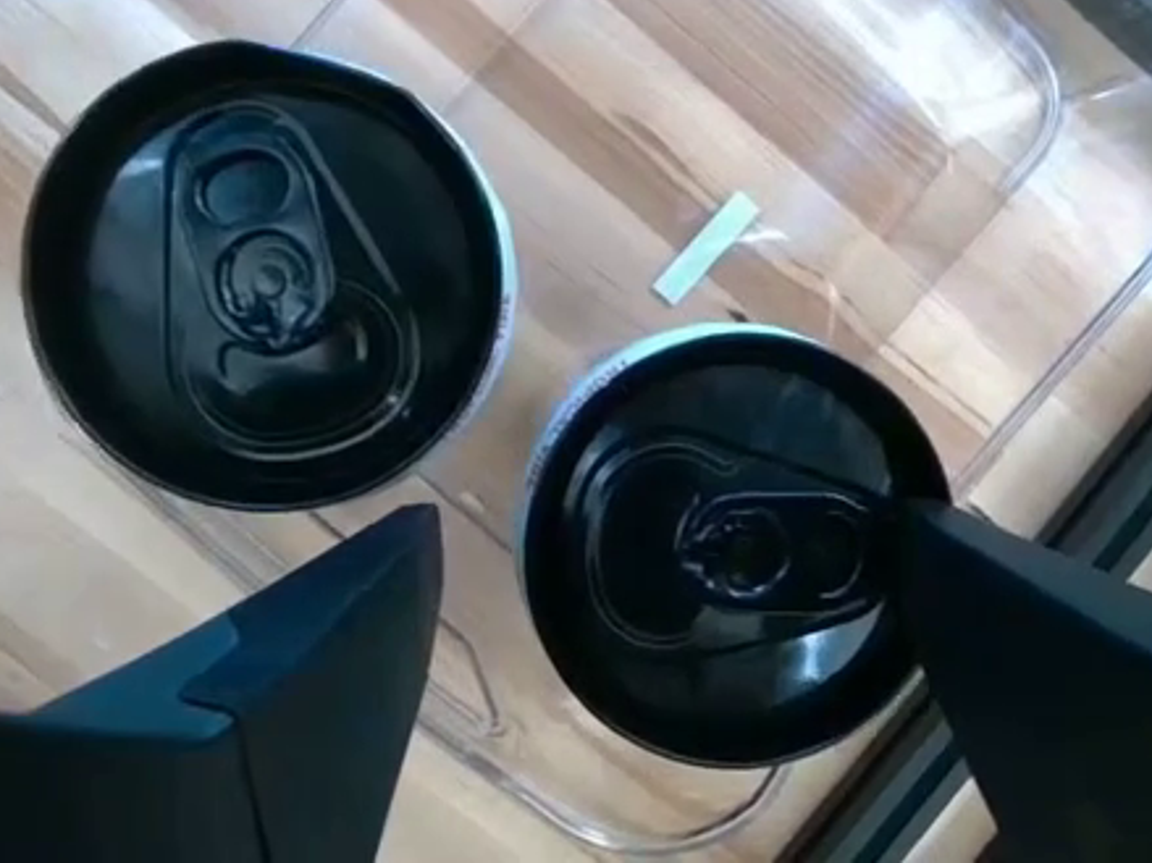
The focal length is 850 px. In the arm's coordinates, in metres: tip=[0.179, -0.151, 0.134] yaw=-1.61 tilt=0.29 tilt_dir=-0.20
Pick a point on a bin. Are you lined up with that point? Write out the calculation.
Bin: at (977, 80)
Spot straight below the gripper: (685, 535)
Gap right in the image ≈ 0.109 m
Gap up in the image ≈ 0.102 m
Image right, in the arm's axes = (cos(yaw), sin(yaw)) = (cos(-1.61), sin(-1.61)) = (-0.039, -0.999)
Image up, in the arm's axes = (-sin(yaw), cos(yaw)) = (0.999, -0.039)
Move = gap right × image right + gap up × image up = 0.109 × (-0.039, -0.999) + 0.102 × (0.999, -0.039) = (0.098, -0.113) m
Goal = tip + move = (0.179, -0.151) + (0.098, -0.113) = (0.277, -0.264) m
Length of the move = √(0.098² + (-0.113)²) = 0.150 m
Lined up (within 0.02 m)? 0.150 ≥ 0.02, so no
